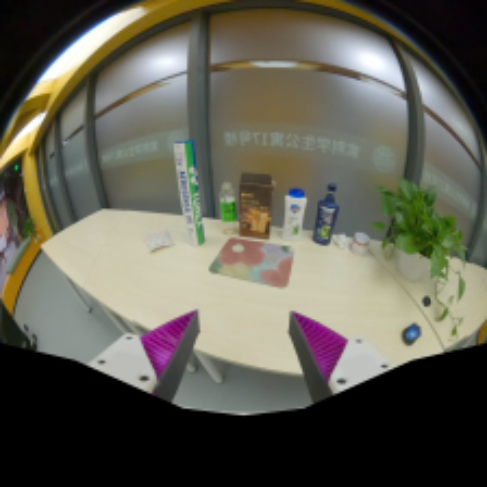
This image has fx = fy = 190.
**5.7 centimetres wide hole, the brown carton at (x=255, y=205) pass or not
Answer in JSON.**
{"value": false}

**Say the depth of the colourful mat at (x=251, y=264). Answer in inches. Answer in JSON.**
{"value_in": 24.6}

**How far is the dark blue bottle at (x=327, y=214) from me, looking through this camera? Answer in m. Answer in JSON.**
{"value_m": 0.630}

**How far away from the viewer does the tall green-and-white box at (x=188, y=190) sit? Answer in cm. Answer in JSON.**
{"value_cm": 58.5}

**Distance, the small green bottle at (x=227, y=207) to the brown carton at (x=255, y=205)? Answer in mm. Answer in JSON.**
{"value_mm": 110}

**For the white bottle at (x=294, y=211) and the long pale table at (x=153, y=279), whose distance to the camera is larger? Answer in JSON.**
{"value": "white bottle"}

